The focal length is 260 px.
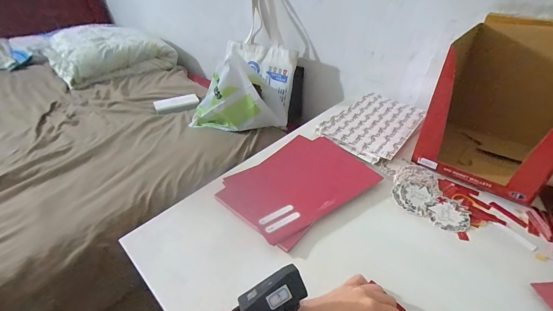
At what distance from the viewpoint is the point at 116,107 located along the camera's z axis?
3.253 feet

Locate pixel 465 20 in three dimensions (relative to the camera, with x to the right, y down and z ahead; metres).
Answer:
(0.436, -0.312, 0.600)

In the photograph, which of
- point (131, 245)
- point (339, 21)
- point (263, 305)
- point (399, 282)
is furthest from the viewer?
point (339, 21)

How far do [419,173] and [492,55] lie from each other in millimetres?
309

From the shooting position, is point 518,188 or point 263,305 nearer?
point 263,305

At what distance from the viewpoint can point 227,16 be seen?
1678 millimetres

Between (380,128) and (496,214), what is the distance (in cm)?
27.7

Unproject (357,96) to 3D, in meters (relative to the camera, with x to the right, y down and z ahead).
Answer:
(0.262, -0.190, 0.841)

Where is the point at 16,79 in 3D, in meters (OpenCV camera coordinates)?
(-1.110, -0.324, 1.110)

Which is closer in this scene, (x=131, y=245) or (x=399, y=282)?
(x=399, y=282)

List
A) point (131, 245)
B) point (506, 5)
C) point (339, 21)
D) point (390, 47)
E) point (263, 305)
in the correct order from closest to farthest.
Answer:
point (263, 305) → point (131, 245) → point (506, 5) → point (390, 47) → point (339, 21)

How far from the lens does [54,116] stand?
0.97 meters

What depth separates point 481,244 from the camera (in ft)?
1.34

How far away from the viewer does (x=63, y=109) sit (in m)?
1.01

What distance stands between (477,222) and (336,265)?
0.26 metres

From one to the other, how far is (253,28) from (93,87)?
80.0cm

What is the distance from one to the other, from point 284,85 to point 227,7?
1.11 meters

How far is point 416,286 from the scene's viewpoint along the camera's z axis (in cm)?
37.3

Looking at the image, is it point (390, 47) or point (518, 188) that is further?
point (390, 47)

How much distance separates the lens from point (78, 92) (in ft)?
3.79

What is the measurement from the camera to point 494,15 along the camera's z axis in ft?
1.79

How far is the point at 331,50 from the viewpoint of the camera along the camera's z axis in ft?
2.85

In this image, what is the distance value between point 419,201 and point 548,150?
19.3 cm
